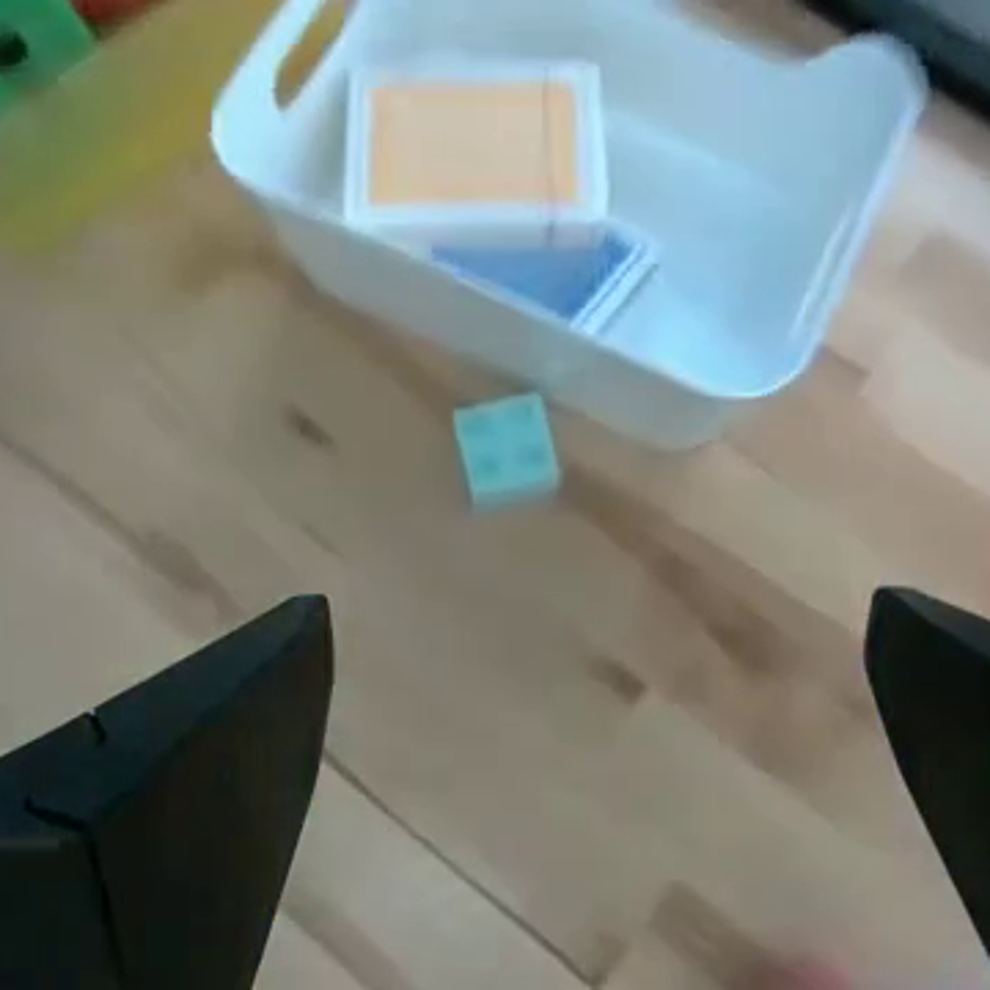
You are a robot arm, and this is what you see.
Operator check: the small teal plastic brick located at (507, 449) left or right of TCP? Left
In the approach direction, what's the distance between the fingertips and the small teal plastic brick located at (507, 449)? 20.1 cm
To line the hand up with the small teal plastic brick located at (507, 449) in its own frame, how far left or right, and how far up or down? Left 2.2 cm, then down 4.0 cm
